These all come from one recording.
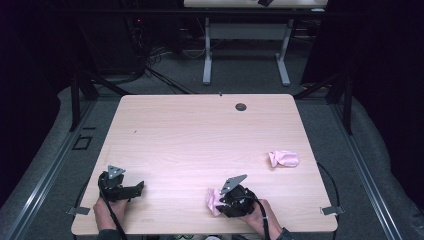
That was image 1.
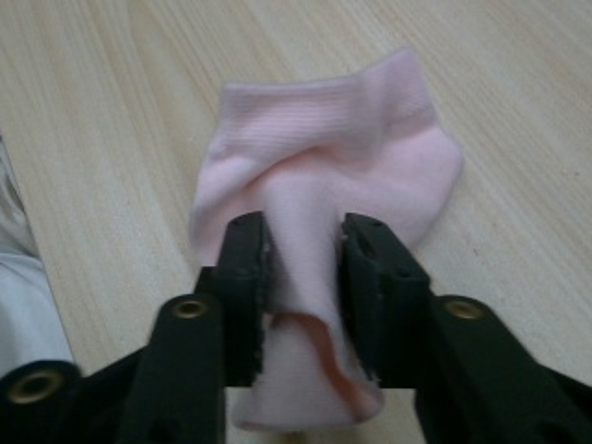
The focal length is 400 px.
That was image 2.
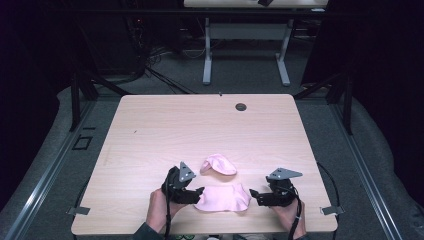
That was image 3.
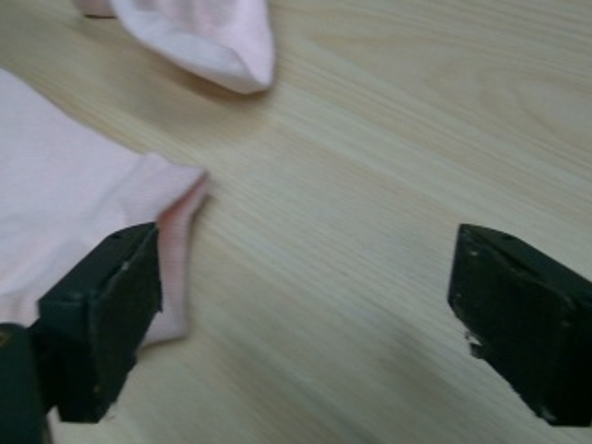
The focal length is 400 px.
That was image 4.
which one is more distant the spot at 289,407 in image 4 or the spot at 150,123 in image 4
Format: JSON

{"estimate": "spot at 150,123 in image 4"}

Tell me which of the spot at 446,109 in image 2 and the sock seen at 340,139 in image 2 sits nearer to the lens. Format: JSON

{"estimate": "sock seen at 340,139 in image 2"}

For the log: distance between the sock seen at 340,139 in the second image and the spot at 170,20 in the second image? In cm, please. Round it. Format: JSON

{"estimate_cm": 11}

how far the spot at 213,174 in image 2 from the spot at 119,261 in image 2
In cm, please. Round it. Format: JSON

{"estimate_cm": 6}

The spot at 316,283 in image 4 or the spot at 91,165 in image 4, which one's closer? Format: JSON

{"estimate": "spot at 316,283 in image 4"}

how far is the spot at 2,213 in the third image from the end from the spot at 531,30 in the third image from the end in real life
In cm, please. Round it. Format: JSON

{"estimate_cm": 23}

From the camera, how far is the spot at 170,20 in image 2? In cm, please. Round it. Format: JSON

{"estimate_cm": 15}

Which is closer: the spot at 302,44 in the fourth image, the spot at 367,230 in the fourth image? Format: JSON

{"estimate": "spot at 367,230 in the fourth image"}

